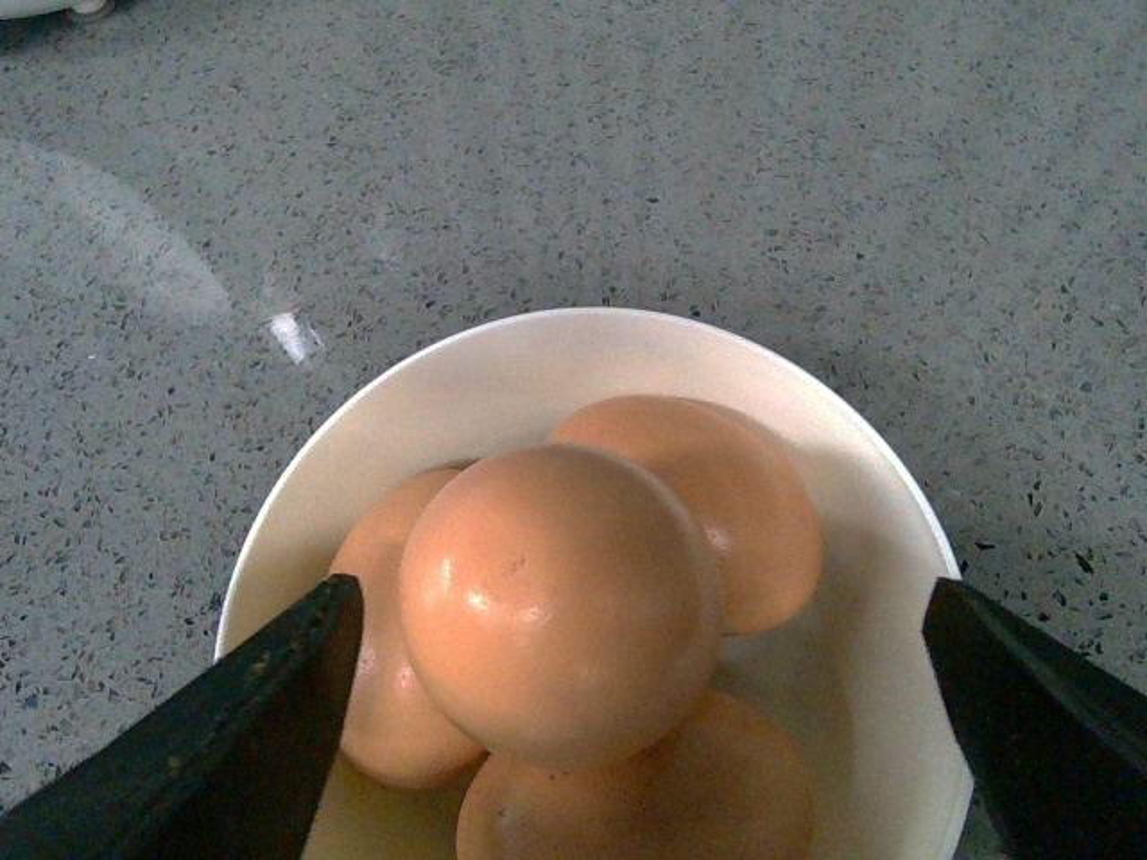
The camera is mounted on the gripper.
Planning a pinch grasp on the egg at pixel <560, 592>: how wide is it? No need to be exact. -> 0.04 m
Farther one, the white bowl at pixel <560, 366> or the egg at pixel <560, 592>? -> the white bowl
